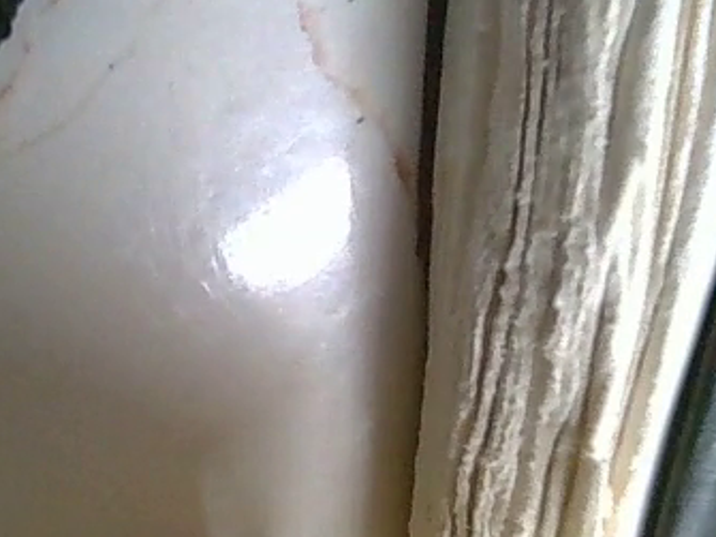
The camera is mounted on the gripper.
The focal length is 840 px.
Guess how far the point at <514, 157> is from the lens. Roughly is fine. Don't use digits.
Seventy-five millimetres.

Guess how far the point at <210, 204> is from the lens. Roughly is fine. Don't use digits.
Seventy-four millimetres.

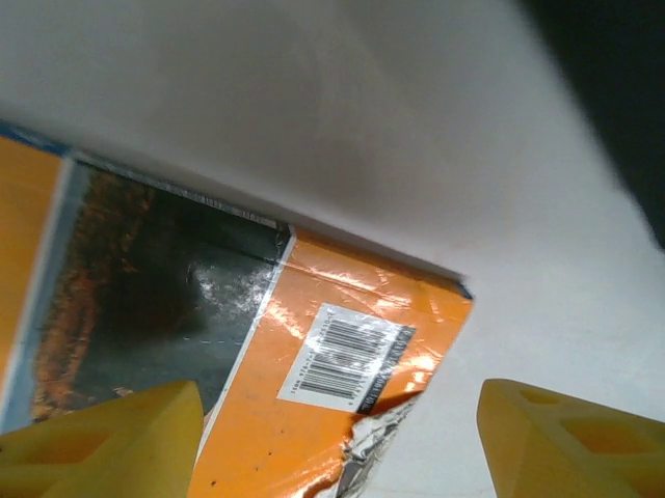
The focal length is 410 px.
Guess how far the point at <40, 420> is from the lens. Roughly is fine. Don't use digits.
One hundred ten millimetres.

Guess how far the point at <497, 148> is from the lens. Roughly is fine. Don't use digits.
One hundred eighteen millimetres.

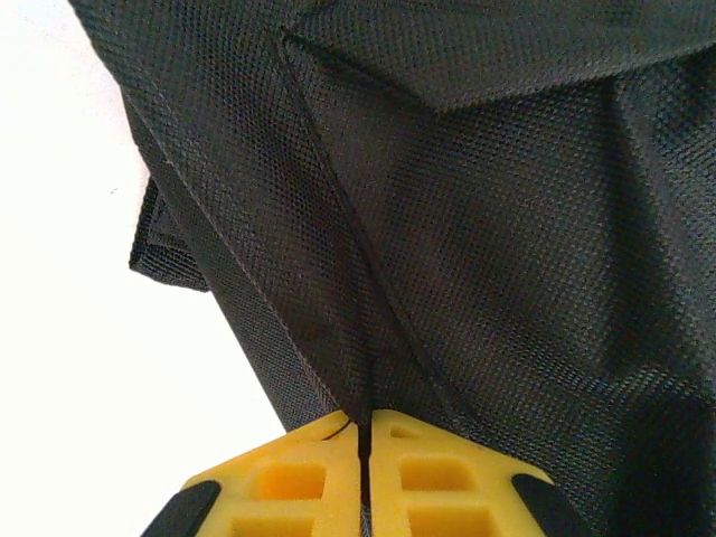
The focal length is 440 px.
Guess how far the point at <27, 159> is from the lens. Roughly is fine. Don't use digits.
One hundred forty-eight millimetres.

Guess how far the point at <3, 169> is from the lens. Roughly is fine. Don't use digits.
One hundred forty-six millimetres.

